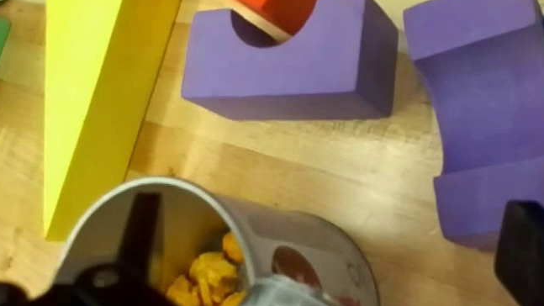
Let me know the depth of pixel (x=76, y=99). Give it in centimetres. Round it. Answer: 29
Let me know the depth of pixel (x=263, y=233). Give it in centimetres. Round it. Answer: 17
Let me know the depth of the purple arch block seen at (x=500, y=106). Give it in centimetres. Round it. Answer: 20
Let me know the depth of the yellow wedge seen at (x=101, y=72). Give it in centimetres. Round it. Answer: 28
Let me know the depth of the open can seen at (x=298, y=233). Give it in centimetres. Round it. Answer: 20
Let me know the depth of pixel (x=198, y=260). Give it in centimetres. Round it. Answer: 21
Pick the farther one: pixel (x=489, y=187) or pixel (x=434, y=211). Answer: pixel (x=434, y=211)
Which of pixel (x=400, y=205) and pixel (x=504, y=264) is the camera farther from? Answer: pixel (x=400, y=205)
